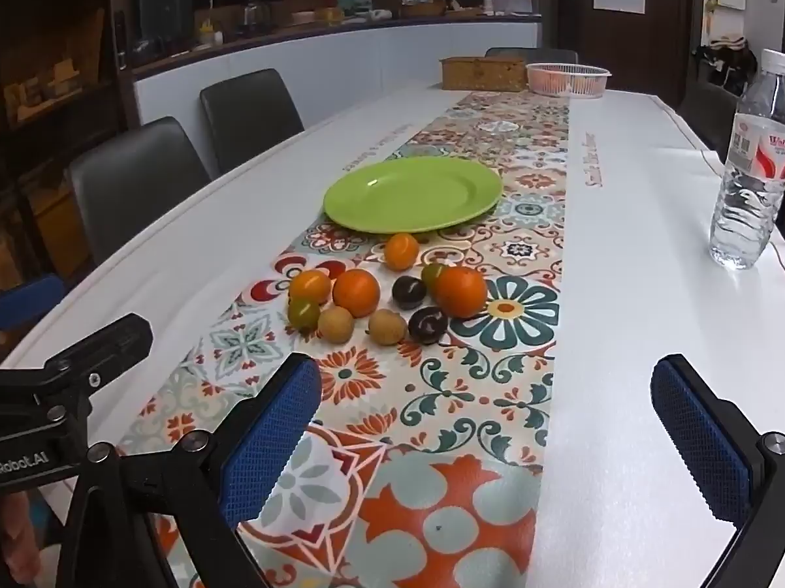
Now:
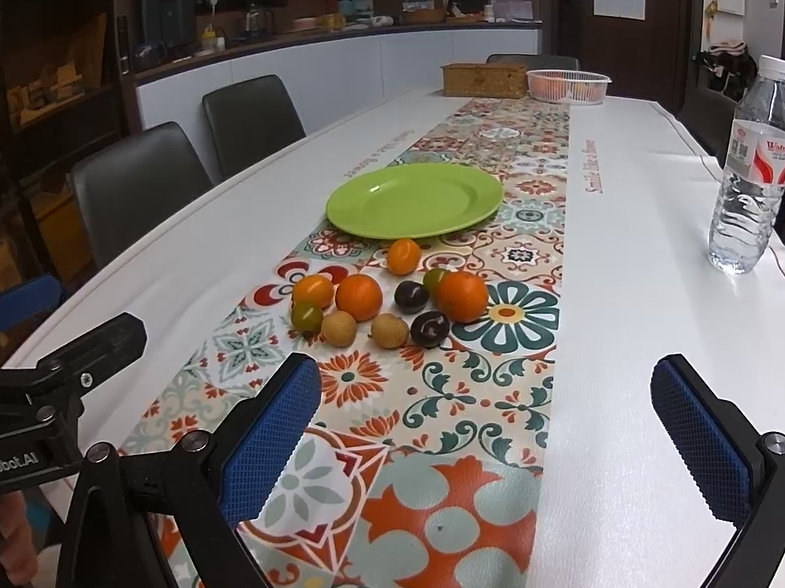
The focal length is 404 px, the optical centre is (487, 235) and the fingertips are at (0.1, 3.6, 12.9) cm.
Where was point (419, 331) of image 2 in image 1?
[417, 327]
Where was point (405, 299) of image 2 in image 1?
[402, 294]
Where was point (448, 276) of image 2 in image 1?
[446, 271]
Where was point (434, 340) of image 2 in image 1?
[432, 336]
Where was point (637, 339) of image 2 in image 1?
[638, 335]
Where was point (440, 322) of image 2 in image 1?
[438, 317]
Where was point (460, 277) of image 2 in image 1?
[459, 271]
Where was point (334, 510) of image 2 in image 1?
[331, 510]
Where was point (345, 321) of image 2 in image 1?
[342, 317]
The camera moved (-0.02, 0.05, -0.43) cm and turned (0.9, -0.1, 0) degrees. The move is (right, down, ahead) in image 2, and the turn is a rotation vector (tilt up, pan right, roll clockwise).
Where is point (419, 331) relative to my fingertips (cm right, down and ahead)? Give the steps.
Same point in image 1: (417, 327)
Lens distortion: small
Corrected for the turn = (417, 327) rotated by (-0.9, 0.1, 0) degrees = (417, 334)
Parallax in y = 334 - 331 = 3 px, too small to triangulate
Depth by eye ≈ 28.4 cm
Right of the camera ≈ -4.9 cm
Down from the camera ≈ 7.0 cm
Offset = (right, down, depth) - fingertips = (-4.9, 7.0, 28.4) - (0.1, 3.6, 12.9) = (-5.0, 3.4, 15.5) cm
Would closing now pinch that exact spot? no
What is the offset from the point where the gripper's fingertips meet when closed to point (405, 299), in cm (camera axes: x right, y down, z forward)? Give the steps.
Same point in image 1: (402, 294)
Lens distortion: small
Corrected for the turn = (402, 294) rotated by (-0.9, 0.1, 0) degrees = (403, 300)
Parallax in x = 403 - 405 = -2 px, too small to triangulate
Depth by eye ≈ 31.8 cm
Right of the camera ≈ -6.6 cm
Down from the camera ≈ 5.1 cm
Offset = (right, down, depth) - fingertips = (-6.6, 5.1, 31.8) - (0.1, 3.6, 12.9) = (-6.7, 1.5, 18.9) cm
Would closing now pinch that exact spot? no
